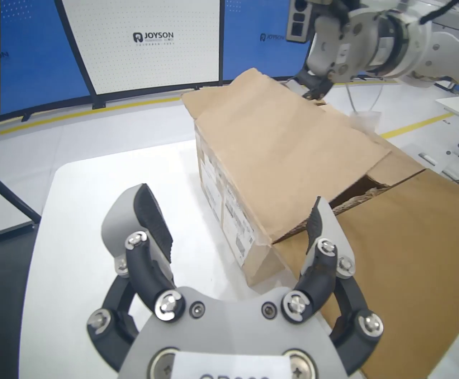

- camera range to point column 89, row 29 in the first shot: 1.38 m
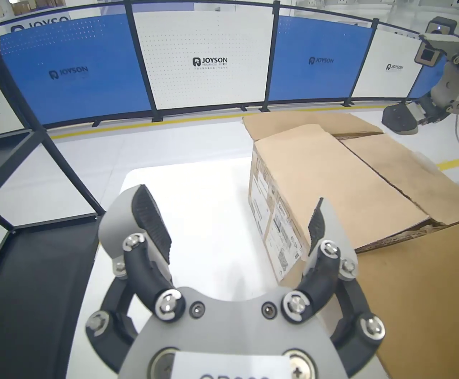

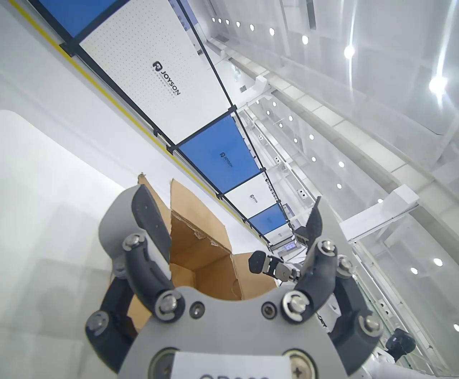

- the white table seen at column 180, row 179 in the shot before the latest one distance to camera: 0.48 m
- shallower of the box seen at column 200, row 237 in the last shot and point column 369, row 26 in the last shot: the box seen at column 200, row 237 in the last shot
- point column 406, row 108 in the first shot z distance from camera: 2.62 m
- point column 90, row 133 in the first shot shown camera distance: 1.51 m
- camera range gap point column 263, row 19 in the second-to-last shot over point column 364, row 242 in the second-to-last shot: 1.58 m
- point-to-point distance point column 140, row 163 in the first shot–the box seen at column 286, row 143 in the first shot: 0.39 m
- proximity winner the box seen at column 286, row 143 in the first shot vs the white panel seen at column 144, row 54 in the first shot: the box
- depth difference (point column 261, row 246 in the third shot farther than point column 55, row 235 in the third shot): 4.68 m
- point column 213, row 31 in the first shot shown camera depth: 1.83 m
